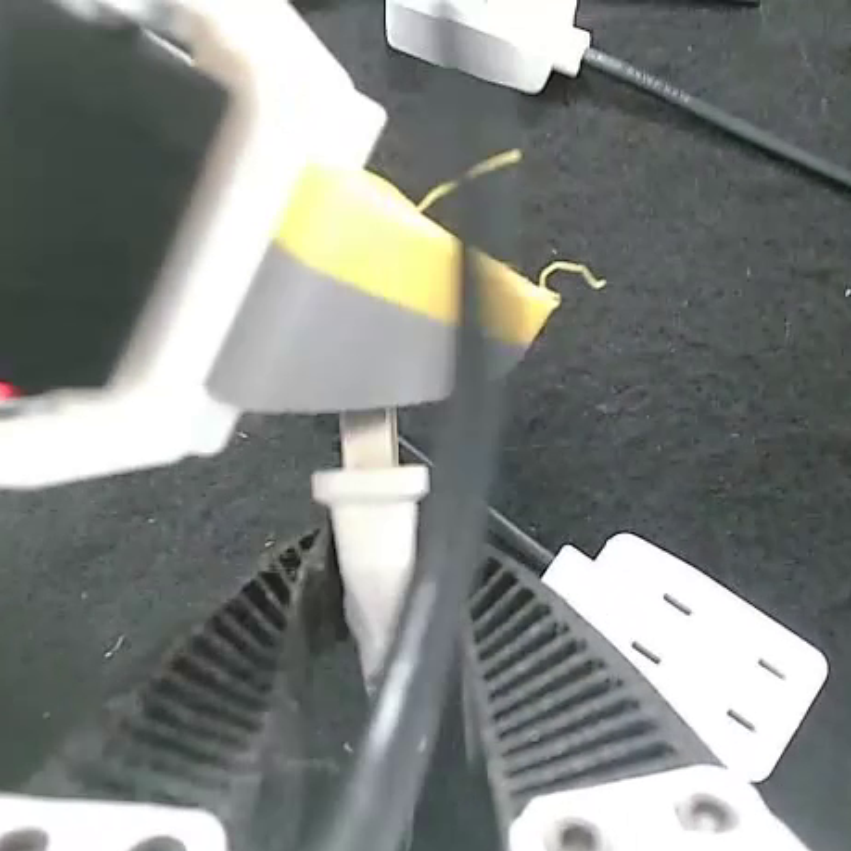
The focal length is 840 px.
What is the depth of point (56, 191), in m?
0.073
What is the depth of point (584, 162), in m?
0.238
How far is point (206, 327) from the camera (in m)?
0.090
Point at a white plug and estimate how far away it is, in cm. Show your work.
Location: (505, 41)
Edge pixels: (390, 46), (588, 46)
Size in pixels = 588 - 390 = 198 px
True size ≈ 5.8 cm
Distance = focal length * true size / size in pixels = 840 * 5.8 / 198 = 24.6 cm
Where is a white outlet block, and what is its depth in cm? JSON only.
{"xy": [744, 681], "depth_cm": 16.5}
